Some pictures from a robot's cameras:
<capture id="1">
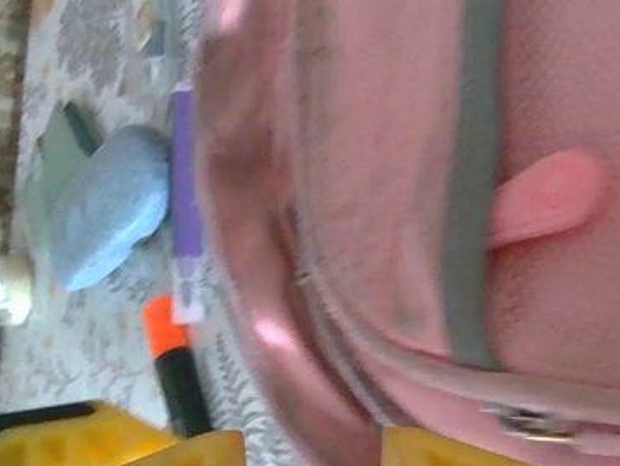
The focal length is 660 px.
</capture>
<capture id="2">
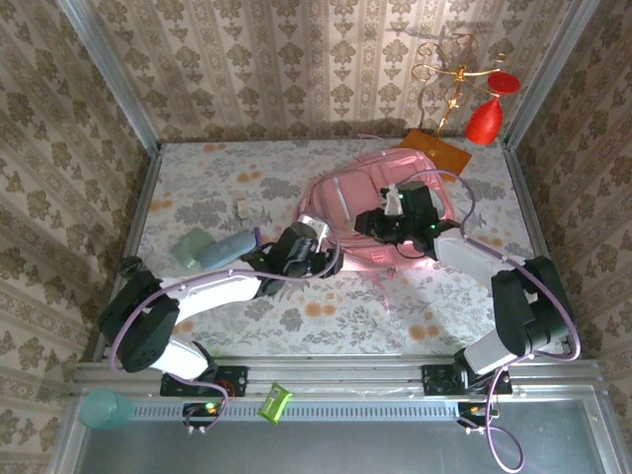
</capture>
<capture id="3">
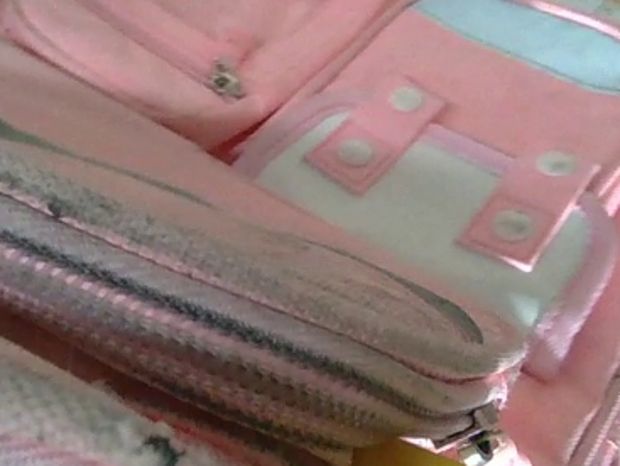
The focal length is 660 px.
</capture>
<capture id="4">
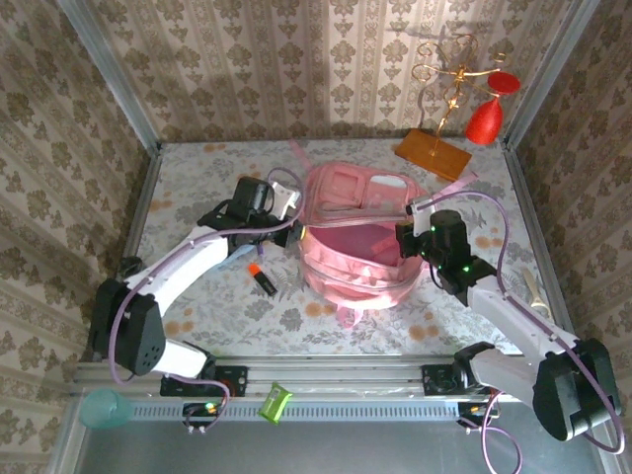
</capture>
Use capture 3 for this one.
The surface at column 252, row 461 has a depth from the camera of 3.2 in.
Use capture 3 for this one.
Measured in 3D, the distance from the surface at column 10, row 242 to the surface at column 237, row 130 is 7.3 in.
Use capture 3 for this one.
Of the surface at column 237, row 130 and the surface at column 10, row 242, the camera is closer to the surface at column 10, row 242.
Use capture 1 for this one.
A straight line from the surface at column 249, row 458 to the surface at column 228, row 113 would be 7.4 in long.
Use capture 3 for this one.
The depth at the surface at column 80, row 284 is 2.9 in.
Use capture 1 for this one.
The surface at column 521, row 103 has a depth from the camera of 5.0 in.
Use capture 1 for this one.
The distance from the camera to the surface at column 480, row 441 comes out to 5.3 in.
